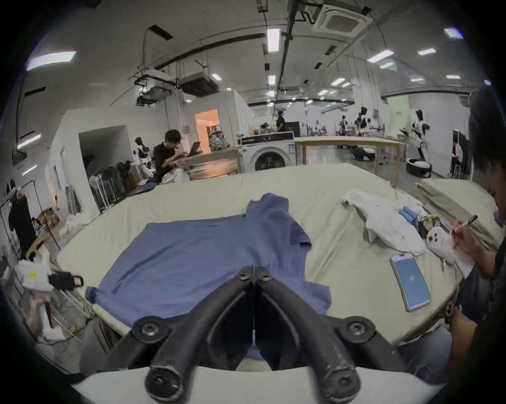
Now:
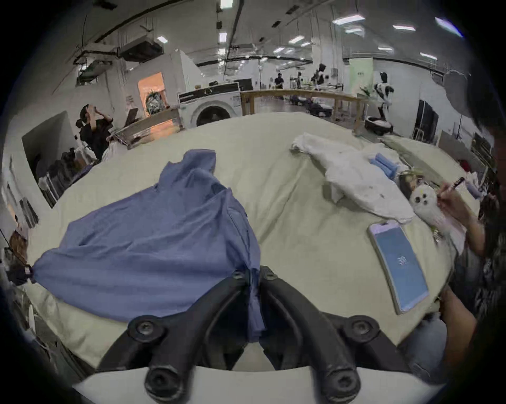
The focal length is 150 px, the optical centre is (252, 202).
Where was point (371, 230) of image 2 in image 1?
[392, 259]
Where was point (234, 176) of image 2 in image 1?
[303, 219]
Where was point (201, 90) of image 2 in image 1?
[261, 136]
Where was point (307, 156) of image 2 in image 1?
[354, 208]
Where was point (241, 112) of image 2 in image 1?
[295, 159]
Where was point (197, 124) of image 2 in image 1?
[255, 165]
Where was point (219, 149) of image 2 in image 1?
[290, 196]
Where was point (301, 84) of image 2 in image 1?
[346, 128]
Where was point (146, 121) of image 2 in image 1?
[209, 155]
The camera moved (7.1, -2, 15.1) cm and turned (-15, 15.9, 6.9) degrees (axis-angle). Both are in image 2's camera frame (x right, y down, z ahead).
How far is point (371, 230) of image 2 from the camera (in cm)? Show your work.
Same point in image 1: (392, 259)
Lens distortion: too large to triangulate
Depth: about 18.7 cm
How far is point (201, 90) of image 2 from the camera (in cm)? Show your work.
Same point in image 1: (261, 136)
Lens distortion: too large to triangulate
Depth: about 109.4 cm
